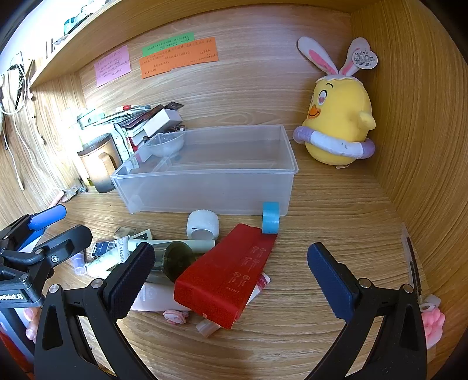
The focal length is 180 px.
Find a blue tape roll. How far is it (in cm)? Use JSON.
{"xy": [270, 223], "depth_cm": 19.3}
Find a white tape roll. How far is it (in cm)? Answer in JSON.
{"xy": [204, 222], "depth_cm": 19.6}
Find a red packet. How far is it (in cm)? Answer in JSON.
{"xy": [216, 286], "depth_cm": 12.4}
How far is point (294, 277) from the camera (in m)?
0.17
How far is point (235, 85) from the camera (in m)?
0.36
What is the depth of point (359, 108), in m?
0.21
